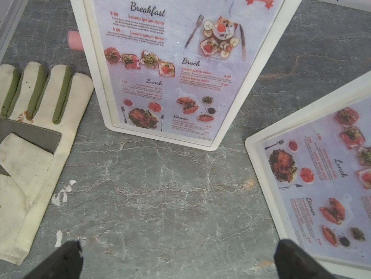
What's the approach-axis offset to the work glove @ [9, 153] from the fingertips?
0.179 m
How far left or right should I steer the arm to line up with the work glove @ [9, 153]?
Left 0.230 m
